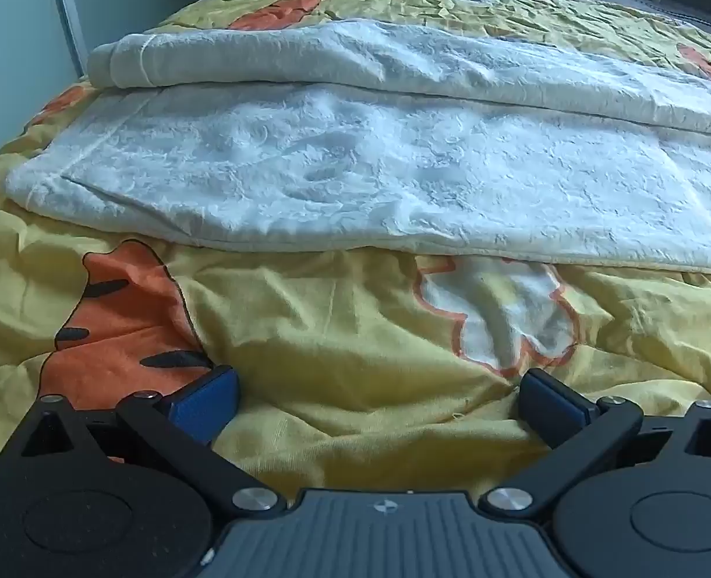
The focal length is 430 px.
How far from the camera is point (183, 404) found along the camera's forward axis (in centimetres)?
10.7

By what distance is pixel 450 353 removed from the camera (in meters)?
0.150

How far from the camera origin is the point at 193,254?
183 millimetres

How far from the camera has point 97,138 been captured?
0.836 feet

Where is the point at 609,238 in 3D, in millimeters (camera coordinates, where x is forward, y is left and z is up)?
(172, -115, 22)

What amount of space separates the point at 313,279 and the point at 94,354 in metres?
0.095

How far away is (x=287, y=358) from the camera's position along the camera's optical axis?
0.146m

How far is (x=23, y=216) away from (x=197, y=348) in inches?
6.46

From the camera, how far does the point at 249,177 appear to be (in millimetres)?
208

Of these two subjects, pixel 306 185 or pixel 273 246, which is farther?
pixel 306 185

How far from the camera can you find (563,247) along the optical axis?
17.1 cm

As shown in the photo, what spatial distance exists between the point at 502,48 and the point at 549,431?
293mm

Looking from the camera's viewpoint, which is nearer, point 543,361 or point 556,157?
point 543,361

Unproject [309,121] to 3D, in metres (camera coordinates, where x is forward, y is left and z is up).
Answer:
(0.247, 0.029, 0.100)

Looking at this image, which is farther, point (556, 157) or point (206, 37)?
point (206, 37)

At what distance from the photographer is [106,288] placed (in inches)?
6.70

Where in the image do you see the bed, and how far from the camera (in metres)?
(331,359), 0.144 metres

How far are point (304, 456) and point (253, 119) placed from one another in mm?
201
